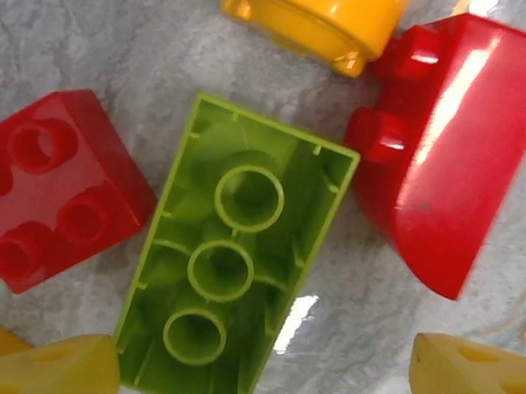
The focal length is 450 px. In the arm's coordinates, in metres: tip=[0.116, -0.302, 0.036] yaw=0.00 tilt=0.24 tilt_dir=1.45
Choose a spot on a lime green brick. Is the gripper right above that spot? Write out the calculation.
Lime green brick: pixel (254, 188)
Where the gripper would land: (262, 349)
Offset right in the picture ≈ -0.001 m
Offset up in the picture ≈ 0.033 m
Picture right, in the arm's axes = (cos(yaw), sin(yaw)) = (cos(0.00), sin(0.00)) = (1.000, 0.000)
Picture up, in the arm's axes = (-sin(yaw), cos(yaw)) = (0.000, 1.000)
Move = offset right × picture right + offset up × picture up = -0.001 × (1.000, 0.000) + 0.033 × (0.000, 1.000) = (-0.001, 0.033) m
Target = tip + move = (0.116, -0.302) + (-0.001, 0.033) = (0.115, -0.269) m
Distance to move = √((-0.001)² + 0.033²) = 0.033 m
Lined up (within 0.02 m)? 0.033 ≥ 0.02, so no
